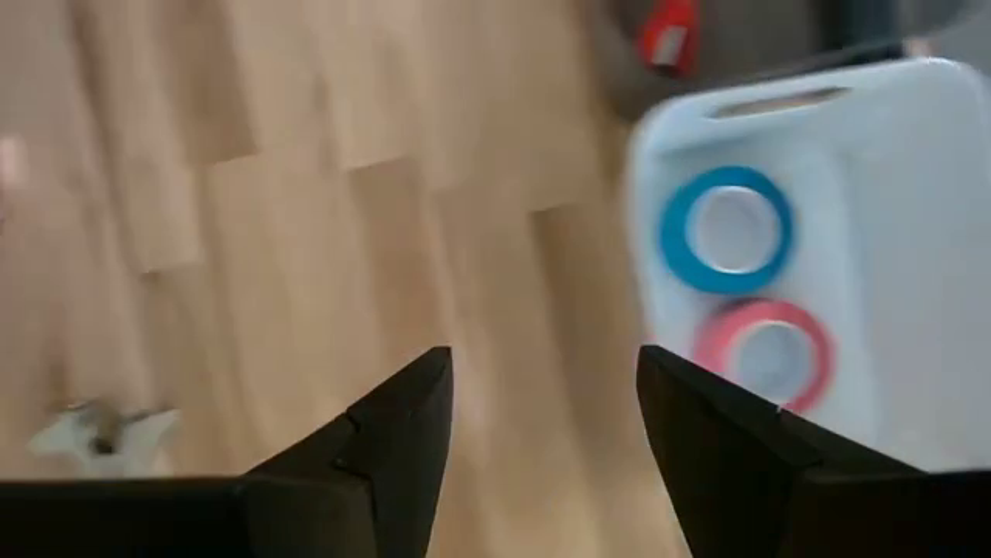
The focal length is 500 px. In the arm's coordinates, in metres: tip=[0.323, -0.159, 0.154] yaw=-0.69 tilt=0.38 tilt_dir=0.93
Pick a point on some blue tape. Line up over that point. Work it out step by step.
Blue tape: pixel (709, 279)
Where the gripper would land: (529, 320)
Offset right in the image ≈ 0.089 m
Offset up in the image ≈ 0.021 m
Image right, in the arm's axes = (cos(yaw), sin(yaw)) = (cos(-0.69), sin(-0.69)) = (0.771, -0.637)
Image up, in the arm's axes = (-sin(yaw), cos(yaw)) = (0.637, 0.771)
Move = offset right × image right + offset up × image up = 0.089 × (0.771, -0.637) + 0.021 × (0.637, 0.771) = (0.082, -0.041) m
New position = tip + move = (0.323, -0.159) + (0.082, -0.041) = (0.405, -0.200) m
Length of the move = √(0.082² + (-0.041)²) = 0.092 m
Lined up to begin with (within 0.02 m)? 0.092 ≥ 0.02, so no
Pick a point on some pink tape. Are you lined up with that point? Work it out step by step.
Pink tape: pixel (759, 310)
Where the gripper would land: (529, 320)
Offset right in the image ≈ 0.112 m
Offset up in the image ≈ 0.006 m
Image right, in the arm's axes = (cos(yaw), sin(yaw)) = (cos(-0.69), sin(-0.69)) = (0.771, -0.637)
Image up, in the arm's axes = (-sin(yaw), cos(yaw)) = (0.637, 0.771)
Move = offset right × image right + offset up × image up = 0.112 × (0.771, -0.637) + 0.006 × (0.637, 0.771) = (0.090, -0.067) m
New position = tip + move = (0.323, -0.159) + (0.090, -0.067) = (0.413, -0.226) m
Length of the move = √(0.090² + (-0.067)²) = 0.112 m
Lined up (within 0.02 m)? 0.112 ≥ 0.02, so no
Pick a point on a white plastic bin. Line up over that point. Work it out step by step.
White plastic bin: pixel (864, 137)
Where the gripper would land: (529, 320)
Offset right in the image ≈ 0.160 m
Offset up in the image ≈ 0.089 m
Image right, in the arm's axes = (cos(yaw), sin(yaw)) = (cos(-0.69), sin(-0.69)) = (0.771, -0.637)
Image up, in the arm's axes = (-sin(yaw), cos(yaw)) = (0.637, 0.771)
Move = offset right × image right + offset up × image up = 0.160 × (0.771, -0.637) + 0.089 × (0.637, 0.771) = (0.180, -0.033) m
New position = tip + move = (0.323, -0.159) + (0.180, -0.033) = (0.503, -0.192) m
Length of the move = √(0.180² + (-0.033)²) = 0.183 m
Lined up to begin with (within 0.02 m)? 0.183 ≥ 0.02, so no
